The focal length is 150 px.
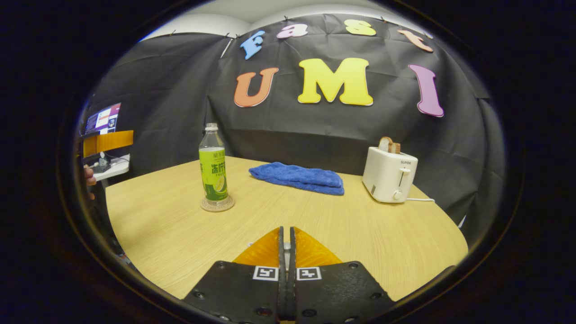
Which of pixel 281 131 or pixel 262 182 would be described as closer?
pixel 262 182

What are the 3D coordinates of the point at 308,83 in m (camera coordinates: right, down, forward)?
(0.095, -0.451, 0.585)

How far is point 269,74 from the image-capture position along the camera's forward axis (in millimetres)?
661

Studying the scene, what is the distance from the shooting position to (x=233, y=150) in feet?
2.83

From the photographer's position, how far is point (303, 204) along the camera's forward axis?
0.36 meters

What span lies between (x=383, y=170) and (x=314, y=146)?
0.35m

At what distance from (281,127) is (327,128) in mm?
227

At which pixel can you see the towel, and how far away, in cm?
(299, 177), 49.5 cm

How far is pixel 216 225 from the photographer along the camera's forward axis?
24.1 cm

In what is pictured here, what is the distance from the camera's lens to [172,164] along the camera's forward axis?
2.329 feet

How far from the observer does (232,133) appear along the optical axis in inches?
32.84

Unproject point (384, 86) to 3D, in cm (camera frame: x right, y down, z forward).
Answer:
(41.4, -39.4, 42.1)

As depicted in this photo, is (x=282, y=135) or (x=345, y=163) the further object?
(x=282, y=135)

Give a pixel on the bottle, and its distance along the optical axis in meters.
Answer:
(213, 168), 0.287 meters

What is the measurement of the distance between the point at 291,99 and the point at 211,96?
63.2 cm

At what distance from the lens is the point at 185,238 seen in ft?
0.58

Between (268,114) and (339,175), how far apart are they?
493 mm

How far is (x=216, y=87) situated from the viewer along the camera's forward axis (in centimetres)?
79.4

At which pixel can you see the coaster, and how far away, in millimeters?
[218, 204], 311 millimeters

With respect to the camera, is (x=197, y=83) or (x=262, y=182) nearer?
(x=262, y=182)
